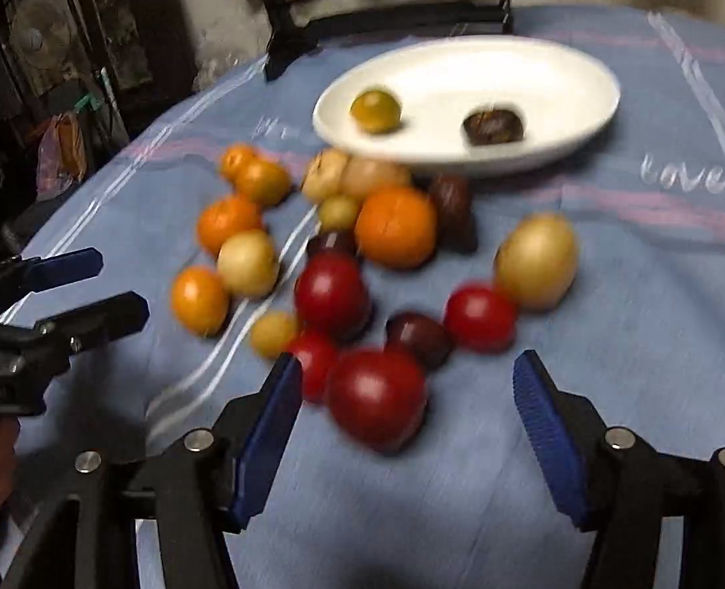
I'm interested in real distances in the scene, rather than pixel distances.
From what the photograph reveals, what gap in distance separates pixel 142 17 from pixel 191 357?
1653 mm

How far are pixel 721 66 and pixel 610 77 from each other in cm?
21.3

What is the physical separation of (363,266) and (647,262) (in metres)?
0.159

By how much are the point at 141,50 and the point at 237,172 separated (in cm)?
156.2

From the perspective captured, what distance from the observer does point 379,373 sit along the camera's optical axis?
5.73 inches

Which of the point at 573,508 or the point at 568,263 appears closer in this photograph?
the point at 573,508

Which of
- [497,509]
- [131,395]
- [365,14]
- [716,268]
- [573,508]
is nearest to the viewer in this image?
[573,508]

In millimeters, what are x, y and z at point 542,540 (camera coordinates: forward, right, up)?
(116, 60, -90)

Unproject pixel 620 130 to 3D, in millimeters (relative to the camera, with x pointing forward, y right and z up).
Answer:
(252, 199, 125)

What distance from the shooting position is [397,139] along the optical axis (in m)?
0.305

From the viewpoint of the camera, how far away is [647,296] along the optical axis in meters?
0.163

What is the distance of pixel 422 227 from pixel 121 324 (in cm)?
15.4

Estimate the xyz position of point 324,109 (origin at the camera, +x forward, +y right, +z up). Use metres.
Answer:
(0.327, -0.036, 0.159)

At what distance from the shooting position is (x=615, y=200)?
0.210 m

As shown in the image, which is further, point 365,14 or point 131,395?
point 365,14

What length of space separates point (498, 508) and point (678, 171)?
0.801 ft

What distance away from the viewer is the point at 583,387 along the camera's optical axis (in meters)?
0.149

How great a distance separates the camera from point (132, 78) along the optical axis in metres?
1.420

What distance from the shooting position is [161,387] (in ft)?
0.658

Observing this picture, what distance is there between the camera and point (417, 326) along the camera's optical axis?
0.170 meters

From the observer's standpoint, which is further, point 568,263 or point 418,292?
point 418,292

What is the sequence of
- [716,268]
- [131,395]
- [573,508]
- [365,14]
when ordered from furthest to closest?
[365,14] → [131,395] → [716,268] → [573,508]

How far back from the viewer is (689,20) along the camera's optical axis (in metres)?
0.364
